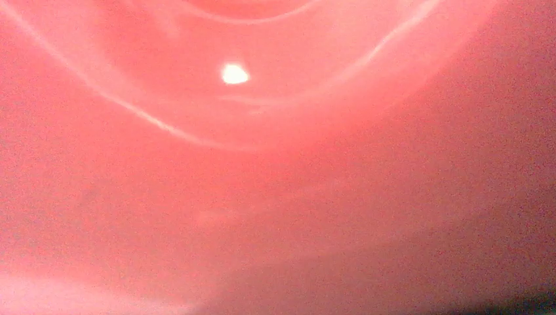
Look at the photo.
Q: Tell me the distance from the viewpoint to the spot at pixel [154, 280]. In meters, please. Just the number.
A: 0.03
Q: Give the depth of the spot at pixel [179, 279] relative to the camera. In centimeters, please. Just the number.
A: 3
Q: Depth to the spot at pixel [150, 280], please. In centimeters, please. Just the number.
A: 3
